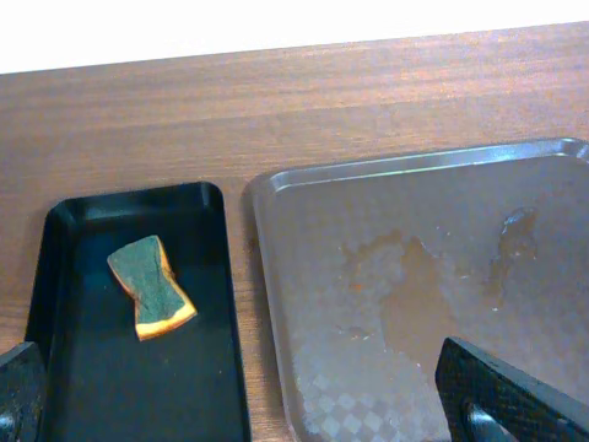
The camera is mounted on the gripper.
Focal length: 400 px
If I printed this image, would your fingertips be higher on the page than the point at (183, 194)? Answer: no
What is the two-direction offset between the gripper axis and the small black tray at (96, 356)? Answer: 137 mm left and 201 mm down
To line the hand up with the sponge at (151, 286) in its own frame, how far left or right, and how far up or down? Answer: 87 mm left and 147 mm down
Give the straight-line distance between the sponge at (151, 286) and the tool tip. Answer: 294 mm
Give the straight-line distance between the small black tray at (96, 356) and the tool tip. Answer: 318 mm
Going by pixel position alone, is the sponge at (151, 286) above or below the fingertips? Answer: above
